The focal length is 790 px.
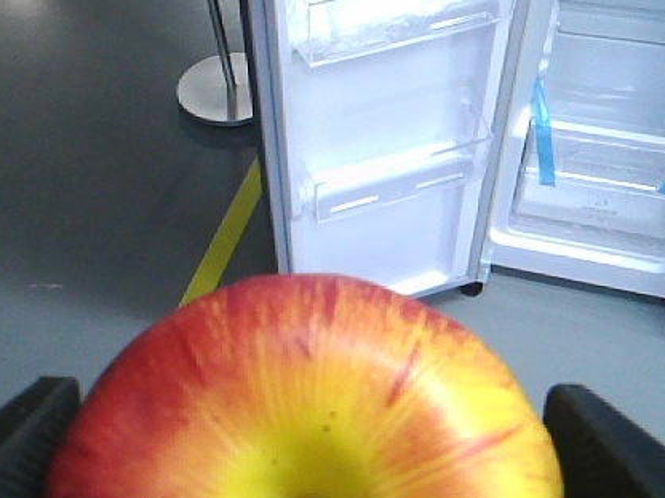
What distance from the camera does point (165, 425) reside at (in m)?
0.096

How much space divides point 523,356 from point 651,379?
0.217 meters

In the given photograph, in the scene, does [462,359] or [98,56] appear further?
[98,56]

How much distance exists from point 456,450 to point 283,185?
1029 mm

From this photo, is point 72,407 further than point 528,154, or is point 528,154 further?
point 528,154

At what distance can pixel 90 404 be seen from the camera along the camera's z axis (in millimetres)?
101

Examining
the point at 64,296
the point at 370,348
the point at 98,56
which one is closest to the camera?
the point at 370,348

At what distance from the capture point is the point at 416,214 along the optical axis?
1.293 m

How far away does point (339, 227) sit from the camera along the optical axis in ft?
4.086

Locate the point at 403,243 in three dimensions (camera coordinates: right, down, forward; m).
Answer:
(0.121, -0.010, 1.342)

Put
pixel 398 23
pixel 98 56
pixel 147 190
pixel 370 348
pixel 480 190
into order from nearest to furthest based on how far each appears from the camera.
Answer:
pixel 370 348
pixel 398 23
pixel 480 190
pixel 147 190
pixel 98 56

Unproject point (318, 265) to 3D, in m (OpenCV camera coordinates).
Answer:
(-0.023, 0.028, 1.298)

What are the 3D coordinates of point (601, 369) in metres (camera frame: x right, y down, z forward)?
(0.476, 0.214, 1.415)

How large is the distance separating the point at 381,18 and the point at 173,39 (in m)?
1.366

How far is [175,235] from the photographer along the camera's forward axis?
166.9 centimetres

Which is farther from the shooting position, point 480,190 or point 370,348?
point 480,190

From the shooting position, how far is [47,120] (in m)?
1.946

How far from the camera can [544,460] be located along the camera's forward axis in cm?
10.0

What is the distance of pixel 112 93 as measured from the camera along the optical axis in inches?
79.04

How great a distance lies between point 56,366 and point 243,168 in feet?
1.994

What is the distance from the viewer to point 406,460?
9.6 centimetres

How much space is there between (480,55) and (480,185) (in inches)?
10.53
